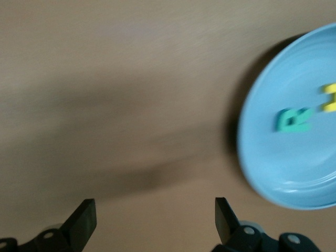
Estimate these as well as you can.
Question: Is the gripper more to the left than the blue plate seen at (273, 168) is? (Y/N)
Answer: Y.

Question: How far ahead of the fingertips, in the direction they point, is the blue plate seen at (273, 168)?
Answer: Around 7.1 cm.

